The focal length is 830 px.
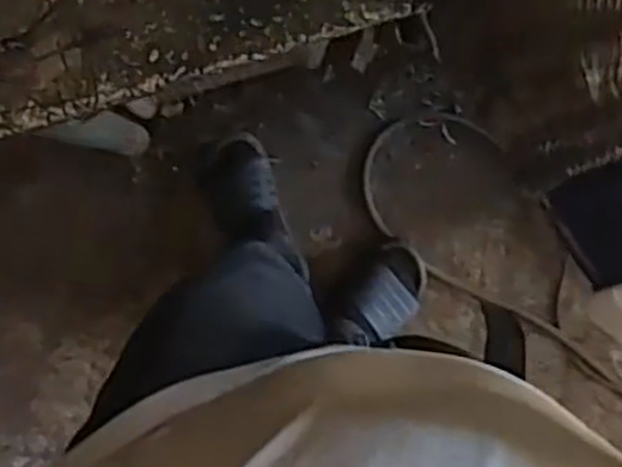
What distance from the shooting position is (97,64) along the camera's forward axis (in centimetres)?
36.2

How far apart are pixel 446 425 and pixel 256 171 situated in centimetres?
95.7

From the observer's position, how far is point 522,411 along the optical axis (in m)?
0.333

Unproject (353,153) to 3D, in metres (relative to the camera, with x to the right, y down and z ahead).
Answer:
(0.065, -0.126, 1.278)

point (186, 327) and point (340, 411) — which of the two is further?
point (186, 327)

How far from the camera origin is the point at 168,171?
125.5cm

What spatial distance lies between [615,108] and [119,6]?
21.8cm

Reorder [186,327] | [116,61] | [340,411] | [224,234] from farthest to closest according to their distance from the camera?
[224,234] > [186,327] > [116,61] > [340,411]

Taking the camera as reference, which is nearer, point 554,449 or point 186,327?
point 554,449

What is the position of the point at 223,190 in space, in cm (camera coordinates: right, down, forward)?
(-13.2, -6.7, 123.8)

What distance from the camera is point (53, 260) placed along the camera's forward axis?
50.64 inches

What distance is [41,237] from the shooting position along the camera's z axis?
1284 millimetres

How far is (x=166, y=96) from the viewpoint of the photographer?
1246mm

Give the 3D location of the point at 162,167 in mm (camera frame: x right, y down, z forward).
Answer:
(-228, -104, 1256)

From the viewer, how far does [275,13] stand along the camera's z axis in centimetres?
36.2

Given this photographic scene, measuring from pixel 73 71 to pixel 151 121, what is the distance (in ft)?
2.980

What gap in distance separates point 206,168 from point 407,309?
0.367 meters

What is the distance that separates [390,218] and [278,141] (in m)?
0.210

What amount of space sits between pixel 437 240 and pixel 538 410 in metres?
0.944

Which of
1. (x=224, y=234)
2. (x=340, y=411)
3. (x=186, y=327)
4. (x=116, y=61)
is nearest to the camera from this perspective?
(x=340, y=411)

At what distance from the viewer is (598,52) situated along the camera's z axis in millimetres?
284

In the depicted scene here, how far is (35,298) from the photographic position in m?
1.286
